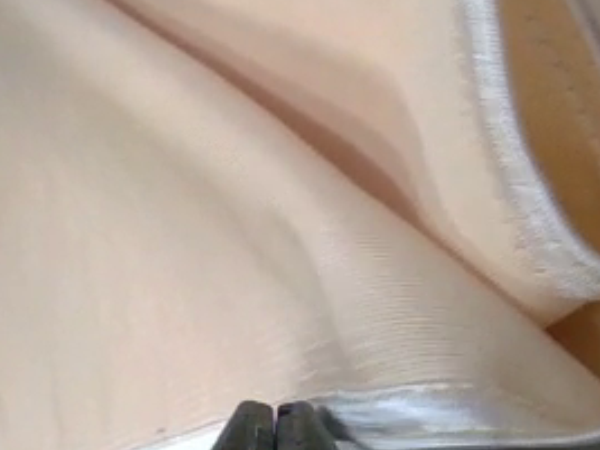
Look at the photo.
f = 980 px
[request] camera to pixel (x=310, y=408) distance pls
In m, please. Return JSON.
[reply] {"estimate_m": 0.140}
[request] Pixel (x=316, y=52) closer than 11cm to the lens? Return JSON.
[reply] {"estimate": false}
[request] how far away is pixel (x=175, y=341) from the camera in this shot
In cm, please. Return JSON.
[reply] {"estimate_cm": 20.3}
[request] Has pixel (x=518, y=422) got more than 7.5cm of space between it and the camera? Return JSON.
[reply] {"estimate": true}
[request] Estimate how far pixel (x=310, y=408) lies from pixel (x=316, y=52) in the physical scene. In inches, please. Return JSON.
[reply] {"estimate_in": 2.1}
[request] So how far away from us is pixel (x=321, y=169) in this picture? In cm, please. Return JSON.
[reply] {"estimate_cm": 15.0}
